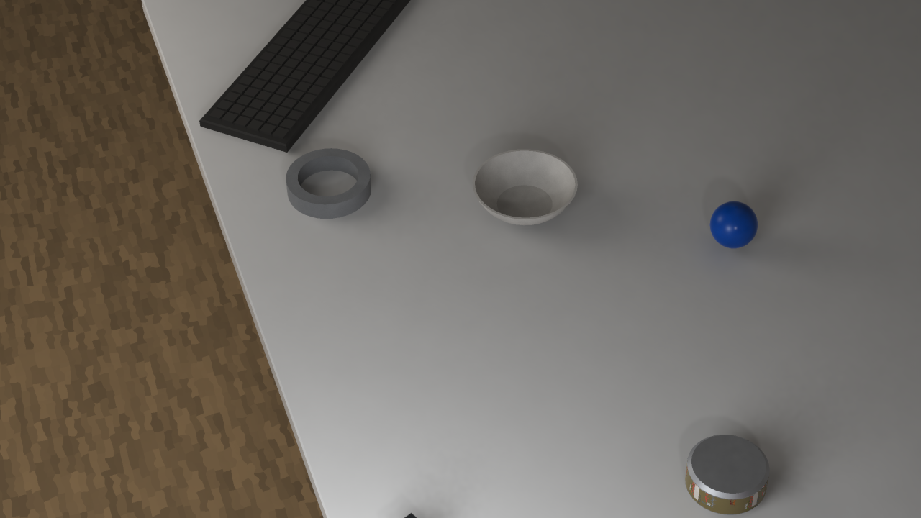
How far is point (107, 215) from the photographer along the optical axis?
10.571 ft

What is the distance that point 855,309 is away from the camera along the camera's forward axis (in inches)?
75.54

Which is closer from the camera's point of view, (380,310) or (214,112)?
(380,310)

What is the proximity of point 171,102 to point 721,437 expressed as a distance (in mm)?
2007

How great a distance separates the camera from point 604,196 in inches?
81.24

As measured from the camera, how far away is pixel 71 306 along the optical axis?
9.999ft

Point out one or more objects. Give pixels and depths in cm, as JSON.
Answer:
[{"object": "can", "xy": [727, 474], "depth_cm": 170.6}]

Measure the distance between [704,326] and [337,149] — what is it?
527 millimetres

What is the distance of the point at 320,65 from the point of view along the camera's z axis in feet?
7.332

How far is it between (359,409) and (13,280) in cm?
147.4

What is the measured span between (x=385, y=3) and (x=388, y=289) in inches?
21.68

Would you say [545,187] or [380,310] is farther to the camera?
[545,187]

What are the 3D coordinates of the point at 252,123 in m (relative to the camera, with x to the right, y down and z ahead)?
(-0.270, -0.176, 2.149)

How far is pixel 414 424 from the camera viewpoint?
180.5 centimetres

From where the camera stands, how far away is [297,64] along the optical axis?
2.237m

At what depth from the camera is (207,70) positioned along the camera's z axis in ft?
7.405

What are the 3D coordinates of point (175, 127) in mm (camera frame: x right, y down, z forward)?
(-588, -271, 3409)

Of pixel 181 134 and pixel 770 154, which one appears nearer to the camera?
pixel 770 154
